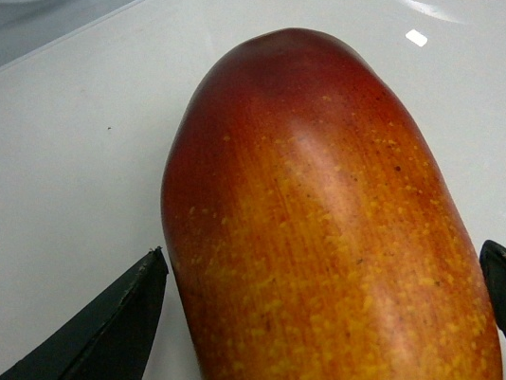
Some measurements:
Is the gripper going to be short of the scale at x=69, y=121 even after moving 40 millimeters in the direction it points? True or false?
True.

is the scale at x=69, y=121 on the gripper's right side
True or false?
False.

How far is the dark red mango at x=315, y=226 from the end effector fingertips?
1.6 inches.

